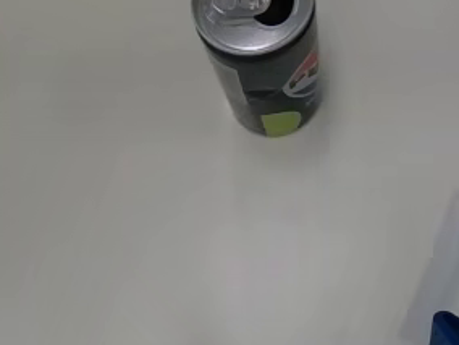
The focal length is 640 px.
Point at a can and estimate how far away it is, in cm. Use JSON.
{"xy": [257, 21], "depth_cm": 26.5}
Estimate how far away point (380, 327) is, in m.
0.314
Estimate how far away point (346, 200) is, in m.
0.336
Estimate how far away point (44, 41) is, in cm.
40.7
